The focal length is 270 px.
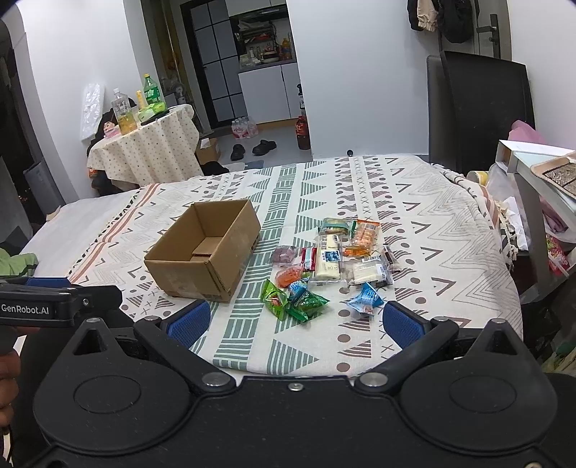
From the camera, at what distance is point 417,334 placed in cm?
9.2

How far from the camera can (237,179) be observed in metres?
0.891

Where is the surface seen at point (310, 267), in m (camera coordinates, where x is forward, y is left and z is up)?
(0.488, -0.029, -0.055)

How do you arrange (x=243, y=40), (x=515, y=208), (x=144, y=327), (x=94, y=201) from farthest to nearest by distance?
(x=243, y=40) → (x=94, y=201) → (x=515, y=208) → (x=144, y=327)

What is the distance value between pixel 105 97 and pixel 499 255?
2488mm

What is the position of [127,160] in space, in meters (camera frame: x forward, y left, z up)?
(1.002, 0.747, 0.341)

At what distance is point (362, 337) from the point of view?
361 millimetres

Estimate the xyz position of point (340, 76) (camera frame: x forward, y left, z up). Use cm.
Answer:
(144.3, -28.0, 100.0)

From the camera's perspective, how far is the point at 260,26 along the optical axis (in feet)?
8.063

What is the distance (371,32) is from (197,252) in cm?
157.5

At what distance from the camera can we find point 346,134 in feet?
5.559

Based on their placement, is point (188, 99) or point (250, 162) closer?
point (250, 162)

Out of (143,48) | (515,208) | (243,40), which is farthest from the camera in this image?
(243,40)

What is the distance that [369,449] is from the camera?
0.036m

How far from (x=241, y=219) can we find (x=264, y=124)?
8.835 ft

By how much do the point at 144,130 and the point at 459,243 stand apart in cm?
121.3

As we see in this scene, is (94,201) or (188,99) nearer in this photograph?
(94,201)

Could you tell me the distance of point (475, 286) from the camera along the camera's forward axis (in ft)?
1.182

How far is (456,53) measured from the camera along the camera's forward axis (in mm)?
559

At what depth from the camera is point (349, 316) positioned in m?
0.395

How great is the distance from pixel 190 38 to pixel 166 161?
9.136ft

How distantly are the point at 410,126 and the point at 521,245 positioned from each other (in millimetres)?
1388

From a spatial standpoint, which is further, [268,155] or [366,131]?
[268,155]
